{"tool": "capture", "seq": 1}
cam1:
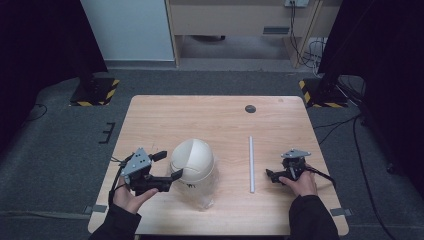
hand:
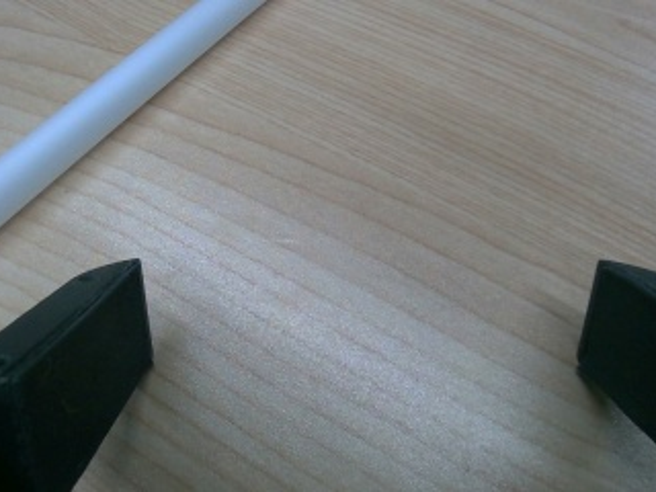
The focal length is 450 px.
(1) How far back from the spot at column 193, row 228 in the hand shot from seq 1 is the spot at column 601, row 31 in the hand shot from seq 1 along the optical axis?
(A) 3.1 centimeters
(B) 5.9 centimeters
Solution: (A)
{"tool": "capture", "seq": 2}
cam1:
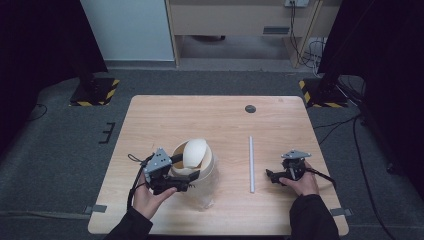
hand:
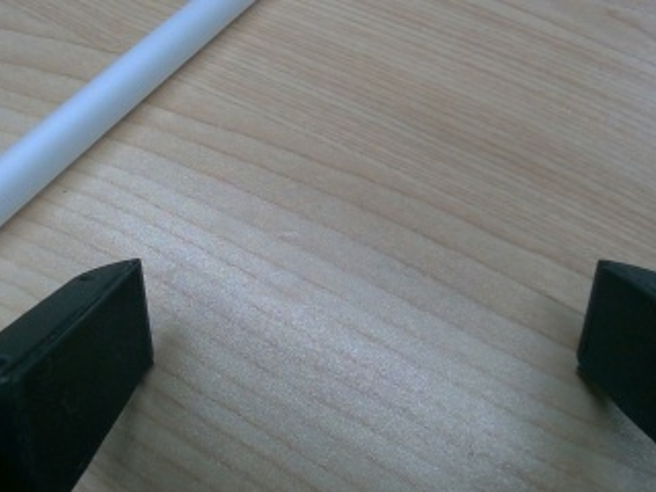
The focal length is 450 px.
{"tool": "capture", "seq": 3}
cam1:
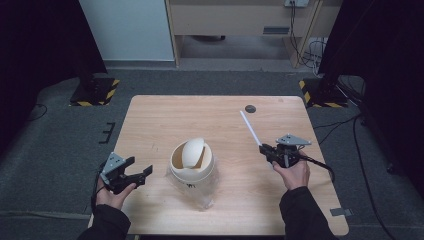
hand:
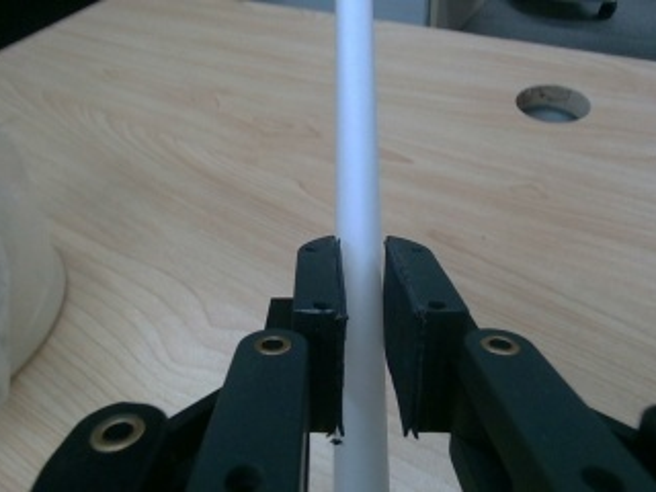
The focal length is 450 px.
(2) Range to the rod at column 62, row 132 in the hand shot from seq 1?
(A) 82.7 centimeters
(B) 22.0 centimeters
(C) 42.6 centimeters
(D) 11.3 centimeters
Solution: (D)
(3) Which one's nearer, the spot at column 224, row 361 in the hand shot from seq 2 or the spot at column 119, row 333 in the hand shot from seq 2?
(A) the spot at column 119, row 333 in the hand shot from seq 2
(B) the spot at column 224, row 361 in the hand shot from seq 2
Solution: (A)
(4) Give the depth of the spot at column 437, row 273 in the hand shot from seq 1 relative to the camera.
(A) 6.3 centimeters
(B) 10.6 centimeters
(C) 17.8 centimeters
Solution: (B)
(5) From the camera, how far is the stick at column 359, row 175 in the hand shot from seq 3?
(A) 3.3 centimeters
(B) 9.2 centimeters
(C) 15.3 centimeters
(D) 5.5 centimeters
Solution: (B)
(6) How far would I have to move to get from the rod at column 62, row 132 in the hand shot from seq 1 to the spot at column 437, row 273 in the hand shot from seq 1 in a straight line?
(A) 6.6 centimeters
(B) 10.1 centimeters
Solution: (B)
